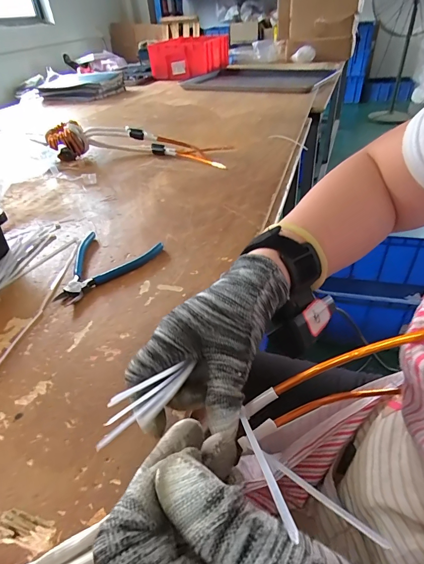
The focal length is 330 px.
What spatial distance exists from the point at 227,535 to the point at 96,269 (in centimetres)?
37.1

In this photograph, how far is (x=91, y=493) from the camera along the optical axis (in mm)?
230

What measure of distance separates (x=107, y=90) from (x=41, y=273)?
1.16 meters

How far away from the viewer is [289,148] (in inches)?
29.26

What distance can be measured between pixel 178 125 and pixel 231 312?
843mm

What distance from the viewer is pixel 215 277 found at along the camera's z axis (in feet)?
1.32

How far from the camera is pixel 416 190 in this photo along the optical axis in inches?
12.54

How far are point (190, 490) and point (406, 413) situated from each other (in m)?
0.20

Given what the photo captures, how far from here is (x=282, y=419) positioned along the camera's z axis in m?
0.26

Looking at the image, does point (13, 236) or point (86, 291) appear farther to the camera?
point (13, 236)

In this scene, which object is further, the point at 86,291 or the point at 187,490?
the point at 86,291

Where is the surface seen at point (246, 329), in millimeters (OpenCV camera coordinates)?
(24, 33, 228)

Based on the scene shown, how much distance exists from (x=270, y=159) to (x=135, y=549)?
680 millimetres

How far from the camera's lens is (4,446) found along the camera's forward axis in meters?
0.26

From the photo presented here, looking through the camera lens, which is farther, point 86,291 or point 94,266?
point 94,266

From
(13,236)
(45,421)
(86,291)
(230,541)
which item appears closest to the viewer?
(230,541)

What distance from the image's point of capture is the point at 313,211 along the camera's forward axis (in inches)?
11.66

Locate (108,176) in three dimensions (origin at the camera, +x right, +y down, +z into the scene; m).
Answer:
(-0.213, -0.216, 0.683)

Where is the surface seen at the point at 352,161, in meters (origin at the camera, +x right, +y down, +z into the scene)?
(0.143, -0.123, 0.339)

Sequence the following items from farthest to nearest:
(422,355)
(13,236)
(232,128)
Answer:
(232,128) > (13,236) > (422,355)

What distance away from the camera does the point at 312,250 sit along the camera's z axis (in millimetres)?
275

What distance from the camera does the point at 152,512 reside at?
0.12 m

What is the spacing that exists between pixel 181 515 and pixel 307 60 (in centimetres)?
209.2
